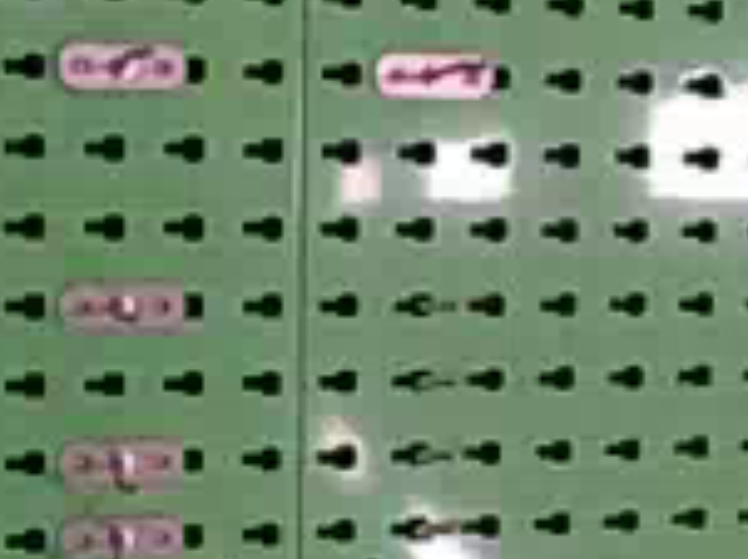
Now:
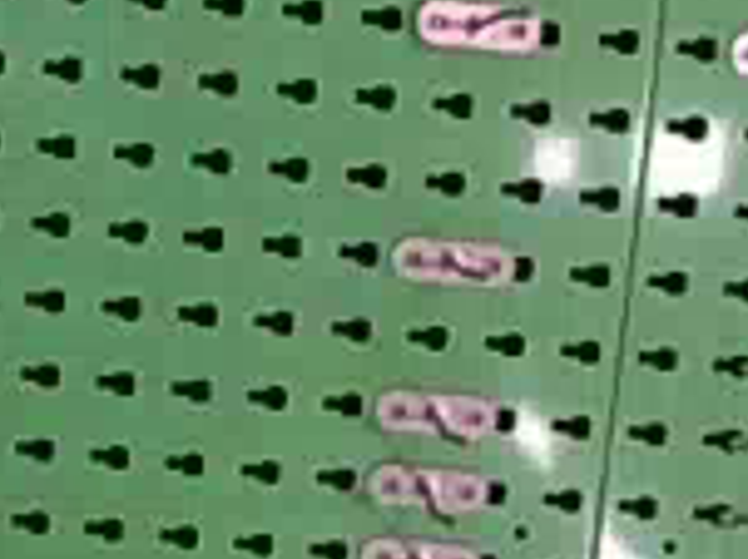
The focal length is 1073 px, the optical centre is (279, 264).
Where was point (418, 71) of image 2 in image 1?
[66, 117]
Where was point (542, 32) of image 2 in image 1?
[187, 68]
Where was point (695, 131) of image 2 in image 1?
[349, 154]
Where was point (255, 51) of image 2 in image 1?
out of view
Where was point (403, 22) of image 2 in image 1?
[46, 68]
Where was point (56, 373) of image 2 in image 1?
out of view
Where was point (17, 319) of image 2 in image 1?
out of view
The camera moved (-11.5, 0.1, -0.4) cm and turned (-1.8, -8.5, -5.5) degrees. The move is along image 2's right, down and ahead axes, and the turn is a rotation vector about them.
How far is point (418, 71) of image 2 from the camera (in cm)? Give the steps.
Match in image 1: (66, 117)
Lens distortion: small
With the camera's turn undone = (66, 117) rotated by (1.8, 8.5, 5.5) degrees = (243, 73)
Disparity in x = 243 − 418 = -175 px
Pixels from centre = 243 − 279 = -36 px
Depth = (focal length × move right − pixels from centre × move ahead) / disparity = (1073 × (-11.5) − (-36) × (-0.4)) / (-175) = (-12339.5 − 14.4) / (-175) = -12353.9 / (-175) = 70.6 cm
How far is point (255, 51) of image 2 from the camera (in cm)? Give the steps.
Match in image 1: out of view, so can't triangulate
Depth by eye ≈ 70.4 cm
